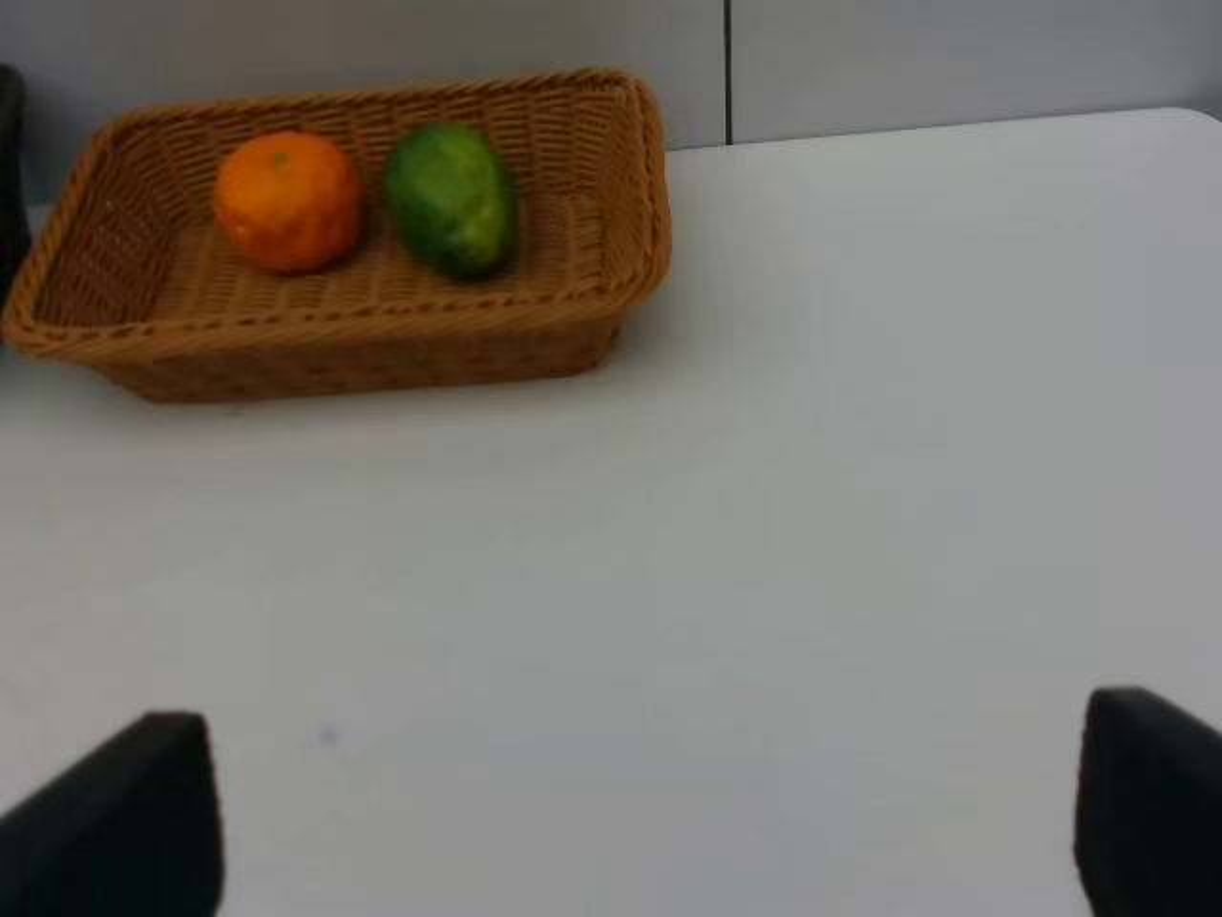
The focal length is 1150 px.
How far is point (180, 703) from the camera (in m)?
0.428
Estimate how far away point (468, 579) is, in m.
0.459
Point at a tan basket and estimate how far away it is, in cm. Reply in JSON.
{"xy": [134, 287], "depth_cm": 58.8}
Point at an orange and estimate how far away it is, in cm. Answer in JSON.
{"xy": [287, 201], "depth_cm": 56.9}
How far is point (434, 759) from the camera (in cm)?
40.3
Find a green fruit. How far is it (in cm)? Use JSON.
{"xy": [451, 195], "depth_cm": 55.6}
